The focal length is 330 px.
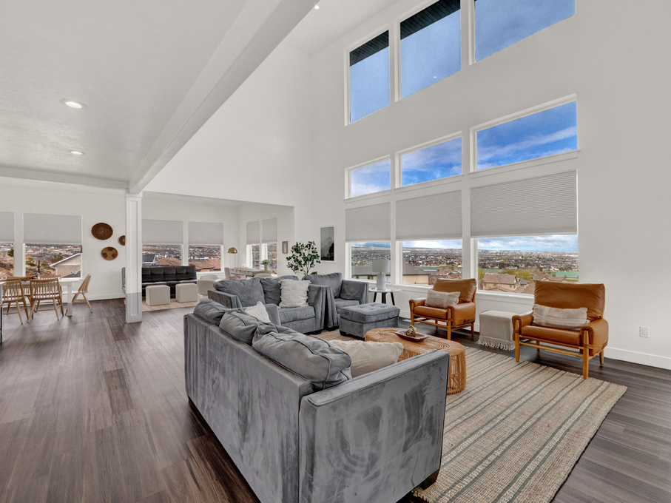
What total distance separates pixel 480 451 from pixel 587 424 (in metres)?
0.98

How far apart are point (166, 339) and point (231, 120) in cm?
525

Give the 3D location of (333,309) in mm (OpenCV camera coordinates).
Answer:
(-43, 927, 5199)

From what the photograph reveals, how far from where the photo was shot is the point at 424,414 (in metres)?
1.68

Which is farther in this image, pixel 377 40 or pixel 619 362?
pixel 377 40

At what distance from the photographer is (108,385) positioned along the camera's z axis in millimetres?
3105

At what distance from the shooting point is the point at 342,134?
25.4ft

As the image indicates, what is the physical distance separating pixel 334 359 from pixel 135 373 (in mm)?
3061

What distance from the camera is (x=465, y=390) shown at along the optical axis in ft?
9.86

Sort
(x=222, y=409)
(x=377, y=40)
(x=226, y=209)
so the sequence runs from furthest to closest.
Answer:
(x=226, y=209), (x=377, y=40), (x=222, y=409)

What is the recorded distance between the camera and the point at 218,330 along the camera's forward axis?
7.23 feet

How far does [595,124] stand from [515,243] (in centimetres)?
176

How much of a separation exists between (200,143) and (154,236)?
12.6 feet

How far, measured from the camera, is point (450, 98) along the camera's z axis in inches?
220

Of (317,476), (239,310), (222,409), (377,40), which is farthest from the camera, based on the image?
(377,40)

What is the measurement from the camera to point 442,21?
5961mm

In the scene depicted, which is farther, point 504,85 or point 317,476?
point 504,85

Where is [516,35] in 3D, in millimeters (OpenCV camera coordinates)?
(2723, -3262, 4960)

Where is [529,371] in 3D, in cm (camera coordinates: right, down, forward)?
(203, 126, 344)

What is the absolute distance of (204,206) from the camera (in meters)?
10.3

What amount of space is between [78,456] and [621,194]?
18.5 feet

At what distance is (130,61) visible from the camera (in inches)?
82.6
